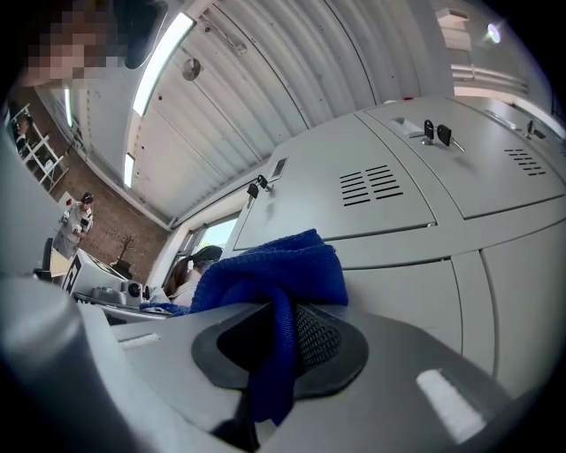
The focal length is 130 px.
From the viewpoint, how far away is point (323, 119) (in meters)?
1.103

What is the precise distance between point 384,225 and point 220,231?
2498 millimetres

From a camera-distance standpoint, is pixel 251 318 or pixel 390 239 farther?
pixel 390 239

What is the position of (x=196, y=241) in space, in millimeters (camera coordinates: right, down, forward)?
(-1919, 308, 2707)

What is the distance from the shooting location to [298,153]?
0.317 metres

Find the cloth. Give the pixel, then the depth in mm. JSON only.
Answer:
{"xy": [270, 270], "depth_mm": 92}

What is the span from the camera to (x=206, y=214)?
250.5 centimetres

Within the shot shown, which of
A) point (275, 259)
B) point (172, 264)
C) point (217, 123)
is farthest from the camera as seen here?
point (172, 264)

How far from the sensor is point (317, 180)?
205 mm

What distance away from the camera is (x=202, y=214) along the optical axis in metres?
2.536

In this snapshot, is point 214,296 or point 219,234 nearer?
point 214,296

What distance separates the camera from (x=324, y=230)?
143 mm

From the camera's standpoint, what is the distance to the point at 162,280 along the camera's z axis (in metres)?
2.486

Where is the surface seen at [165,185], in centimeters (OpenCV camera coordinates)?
(-257.4, -95.1, 233.8)

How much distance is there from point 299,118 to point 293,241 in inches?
61.71

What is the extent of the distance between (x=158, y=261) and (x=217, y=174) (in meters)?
2.846

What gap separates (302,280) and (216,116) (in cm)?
194.3

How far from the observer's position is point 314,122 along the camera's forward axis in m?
1.153
